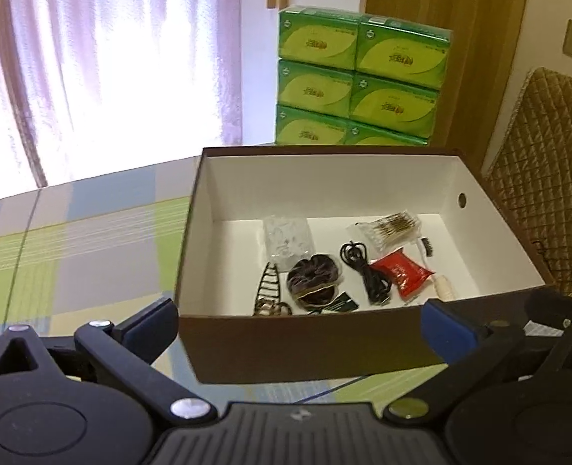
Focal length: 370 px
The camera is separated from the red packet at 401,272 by 42.3cm.
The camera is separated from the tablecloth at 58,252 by 45.6cm.
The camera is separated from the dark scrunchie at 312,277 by 41.5cm.
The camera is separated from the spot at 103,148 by 137.8cm.
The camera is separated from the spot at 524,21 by 70.3cm.
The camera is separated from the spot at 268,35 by 107.0cm.
